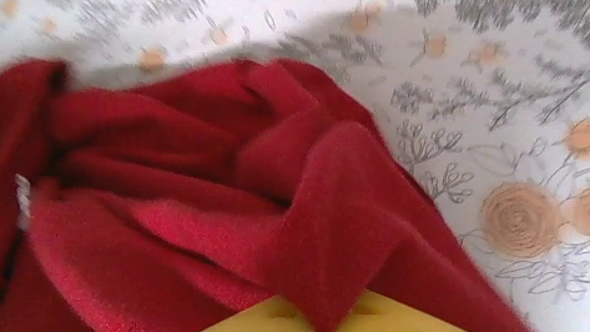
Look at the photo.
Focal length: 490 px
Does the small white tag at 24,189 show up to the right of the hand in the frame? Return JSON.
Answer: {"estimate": false}
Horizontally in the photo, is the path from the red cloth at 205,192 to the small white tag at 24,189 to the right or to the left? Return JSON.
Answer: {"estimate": "left"}
